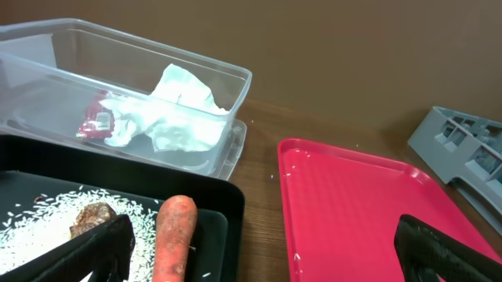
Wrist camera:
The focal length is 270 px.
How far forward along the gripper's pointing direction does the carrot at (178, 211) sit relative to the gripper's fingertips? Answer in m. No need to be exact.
0.12
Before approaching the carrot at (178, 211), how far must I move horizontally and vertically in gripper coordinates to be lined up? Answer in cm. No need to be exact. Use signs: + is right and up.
[-8, -11]
